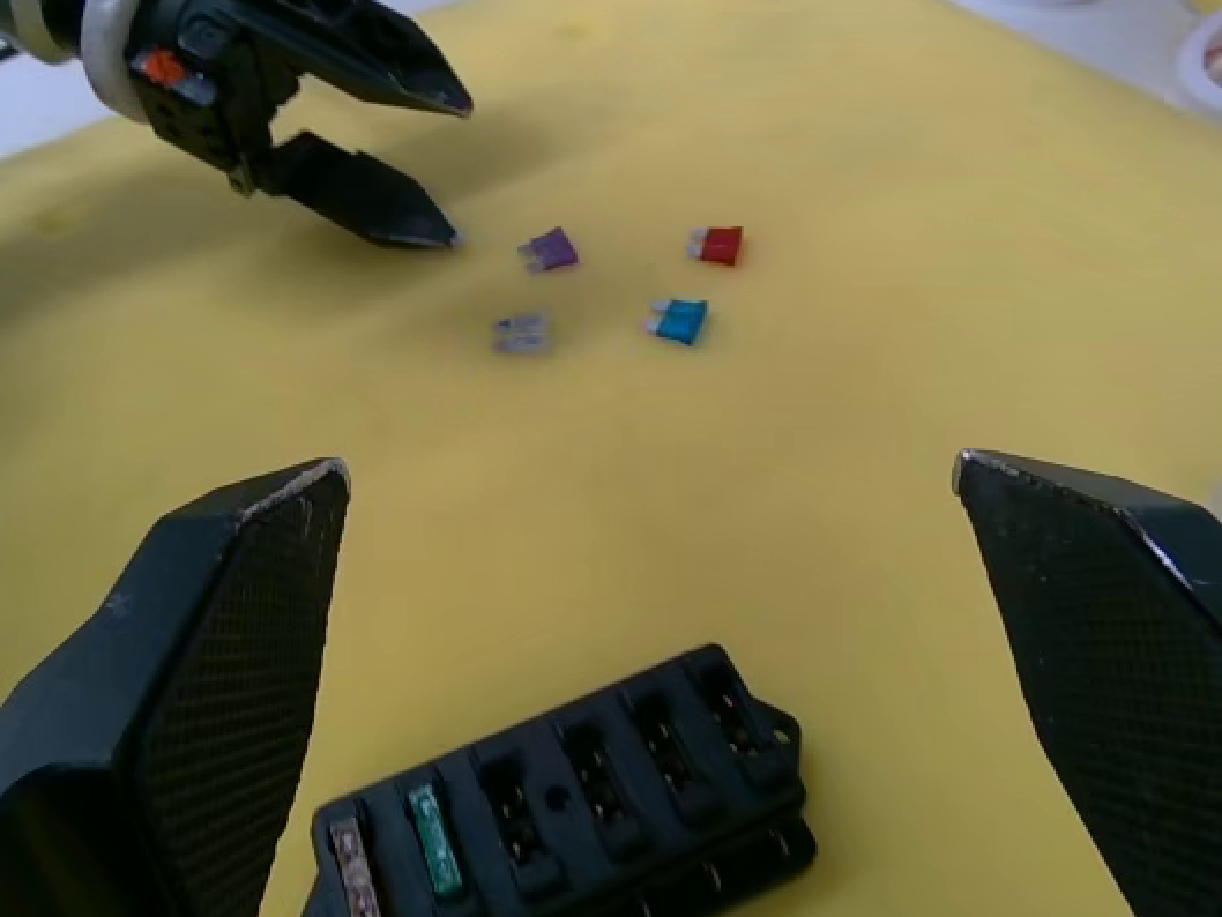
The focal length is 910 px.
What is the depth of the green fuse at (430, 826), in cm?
15.7
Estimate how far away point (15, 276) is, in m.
0.32
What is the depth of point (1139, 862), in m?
0.07
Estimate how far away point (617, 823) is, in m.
0.16
